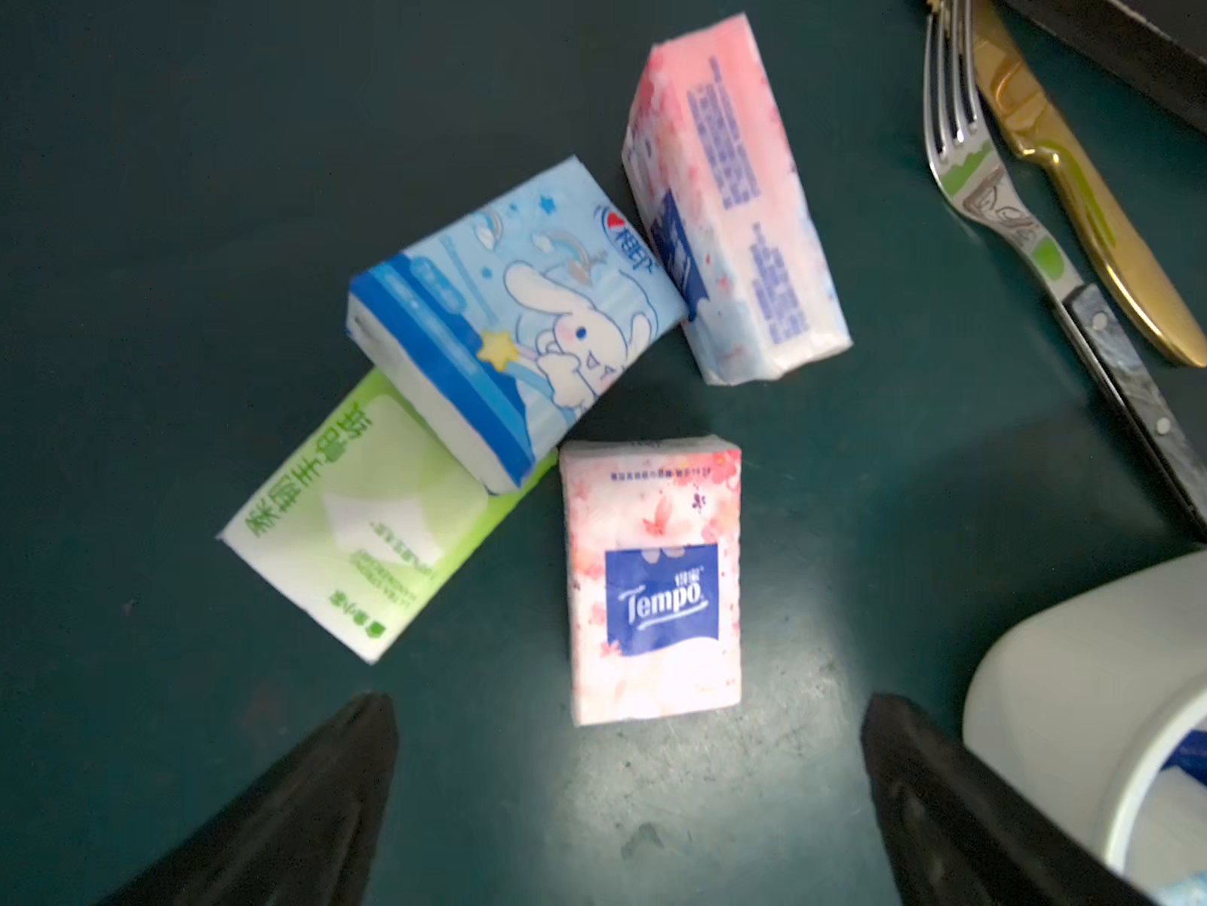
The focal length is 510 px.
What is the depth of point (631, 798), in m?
0.176
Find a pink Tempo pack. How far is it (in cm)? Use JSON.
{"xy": [650, 580], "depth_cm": 12.8}
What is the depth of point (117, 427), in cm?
14.8
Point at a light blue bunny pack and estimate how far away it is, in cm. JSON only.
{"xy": [519, 328], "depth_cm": 11.7}
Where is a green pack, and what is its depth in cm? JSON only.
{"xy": [360, 516], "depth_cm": 13.1}
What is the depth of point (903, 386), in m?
0.178
